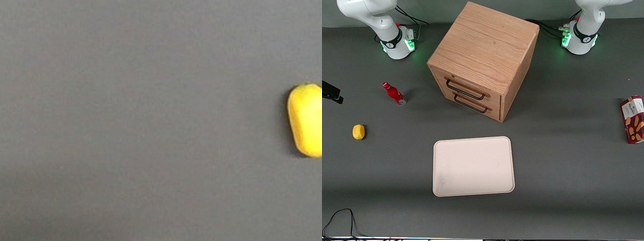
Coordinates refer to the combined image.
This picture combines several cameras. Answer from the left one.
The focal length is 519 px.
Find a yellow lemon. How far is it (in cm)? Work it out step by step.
Pixel: (311, 119)
Edges: (304, 83), (319, 157)
Span in pixels = √((319 − 304)² + (157 − 83)²) = 76 px
Real span ≈ 8.1 cm
Distance = focal length × real span / span in pixels = 519 × 8.1 / 76 = 55.3 cm
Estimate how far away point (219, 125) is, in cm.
59.6
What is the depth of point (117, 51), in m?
0.586
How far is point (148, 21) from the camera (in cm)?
58.0
